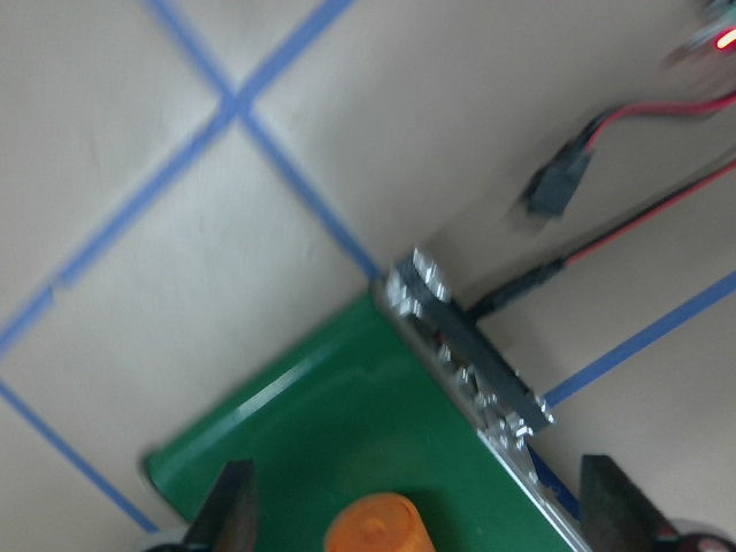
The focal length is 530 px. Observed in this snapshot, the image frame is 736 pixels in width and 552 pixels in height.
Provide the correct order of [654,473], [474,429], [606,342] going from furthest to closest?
[654,473], [606,342], [474,429]

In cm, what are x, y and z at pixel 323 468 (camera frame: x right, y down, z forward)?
(-2.3, 9.3, 26.1)

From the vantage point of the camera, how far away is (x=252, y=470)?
14.2 cm

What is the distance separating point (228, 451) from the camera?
0.26 m

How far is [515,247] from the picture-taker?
292mm

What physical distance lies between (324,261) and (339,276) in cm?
1.2

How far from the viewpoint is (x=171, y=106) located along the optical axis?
285 mm

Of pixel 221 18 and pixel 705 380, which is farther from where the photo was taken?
pixel 705 380

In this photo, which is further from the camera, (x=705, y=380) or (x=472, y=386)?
(x=705, y=380)

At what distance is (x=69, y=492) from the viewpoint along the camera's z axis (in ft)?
1.22

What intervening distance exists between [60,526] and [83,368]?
133 millimetres

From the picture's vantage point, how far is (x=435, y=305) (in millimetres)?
236

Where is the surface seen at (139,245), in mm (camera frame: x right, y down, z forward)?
(-135, -19, 311)

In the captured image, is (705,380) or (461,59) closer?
(461,59)

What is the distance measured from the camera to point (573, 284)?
0.29 metres

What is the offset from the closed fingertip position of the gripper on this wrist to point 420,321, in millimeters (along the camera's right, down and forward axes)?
(10, -38, 80)

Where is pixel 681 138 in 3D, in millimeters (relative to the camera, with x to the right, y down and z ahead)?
(156, -70, 268)

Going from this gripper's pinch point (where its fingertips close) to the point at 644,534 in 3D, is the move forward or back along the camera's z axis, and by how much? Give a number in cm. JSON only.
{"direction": "back", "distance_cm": 5.0}

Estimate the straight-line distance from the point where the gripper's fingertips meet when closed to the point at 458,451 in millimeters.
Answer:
101

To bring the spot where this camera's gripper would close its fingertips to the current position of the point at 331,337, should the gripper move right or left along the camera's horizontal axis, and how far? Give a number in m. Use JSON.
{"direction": "left", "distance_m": 0.030}

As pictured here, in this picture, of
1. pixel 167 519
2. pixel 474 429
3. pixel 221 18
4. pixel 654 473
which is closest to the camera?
pixel 474 429

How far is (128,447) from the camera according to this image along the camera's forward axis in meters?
0.35

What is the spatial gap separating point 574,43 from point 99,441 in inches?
14.58

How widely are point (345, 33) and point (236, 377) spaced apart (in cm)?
20.6

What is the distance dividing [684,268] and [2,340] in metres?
0.41

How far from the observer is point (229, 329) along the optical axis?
12.57 inches

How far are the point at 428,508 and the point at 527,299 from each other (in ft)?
0.41
